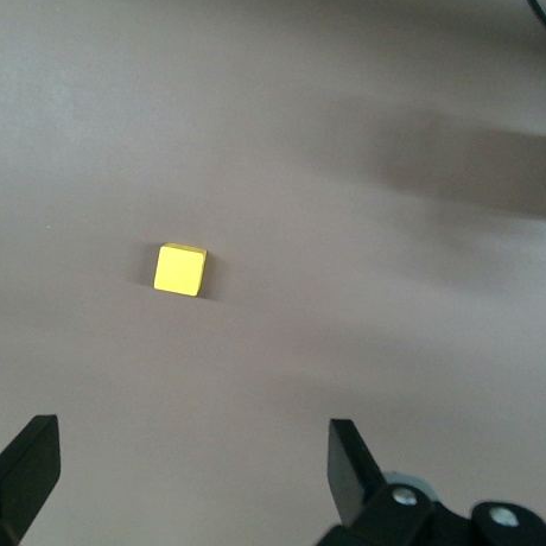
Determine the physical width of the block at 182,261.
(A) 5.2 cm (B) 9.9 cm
A
